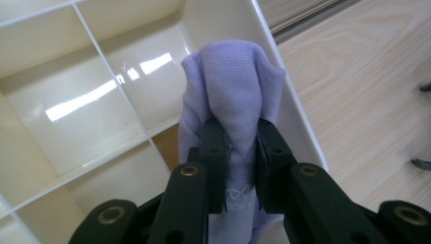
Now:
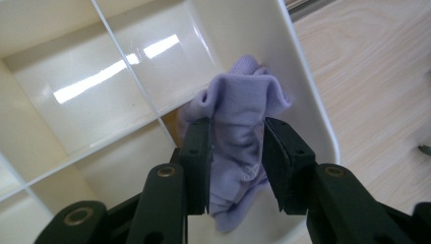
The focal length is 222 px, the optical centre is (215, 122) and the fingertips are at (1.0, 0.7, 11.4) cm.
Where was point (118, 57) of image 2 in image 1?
[109, 77]
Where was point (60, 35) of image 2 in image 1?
[53, 57]
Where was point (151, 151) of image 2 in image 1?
[144, 172]
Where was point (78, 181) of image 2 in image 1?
[69, 204]
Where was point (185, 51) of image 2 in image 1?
[178, 69]
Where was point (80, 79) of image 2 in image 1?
[73, 98]
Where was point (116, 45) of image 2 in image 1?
[106, 65]
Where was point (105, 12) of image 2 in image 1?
[97, 35]
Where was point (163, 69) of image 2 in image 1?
[154, 88]
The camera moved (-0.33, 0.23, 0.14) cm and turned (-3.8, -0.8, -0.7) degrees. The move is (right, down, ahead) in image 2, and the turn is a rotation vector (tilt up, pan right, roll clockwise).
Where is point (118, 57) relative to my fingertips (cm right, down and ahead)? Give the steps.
In image 1: (109, 77)
Lens distortion: small
Without the rotation = (109, 77) rotated by (3.8, 0.8, 0.7) degrees = (112, 60)
Disparity in x = 112 − 118 = -6 px, too small to triangulate
Estimated depth ≈ 13.4 cm
Right of the camera = (x − centre x) × depth / focal length = (118 − 215) × 13.4 / 222 = -5.9 cm
Down from the camera = (y − centre y) × depth / focal length = (57 − 122) × 13.4 / 222 = -3.9 cm
From the fingertips = (right, down, depth) − fingertips = (-5.9, -3.9, 13.4) − (1.0, 0.7, 11.4) = (-6.9, -4.6, 2.0) cm
Between the fingers? no
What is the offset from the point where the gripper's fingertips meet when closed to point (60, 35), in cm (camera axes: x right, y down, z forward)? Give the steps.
In image 1: (53, 57)
Lens distortion: small
Without the rotation = (53, 57) rotated by (3.8, 0.8, 0.7) degrees = (55, 39)
Disparity in x = 55 − 60 = -5 px, too small to triangulate
Estimated depth ≈ 12.3 cm
Right of the camera = (x − centre x) × depth / focal length = (60 − 215) × 12.3 / 222 = -8.6 cm
Down from the camera = (y − centre y) × depth / focal length = (35 − 122) × 12.3 / 222 = -4.8 cm
From the fingertips = (right, down, depth) − fingertips = (-8.6, -4.8, 12.3) − (1.0, 0.7, 11.4) = (-9.6, -5.5, 0.9) cm
Between the fingers? no
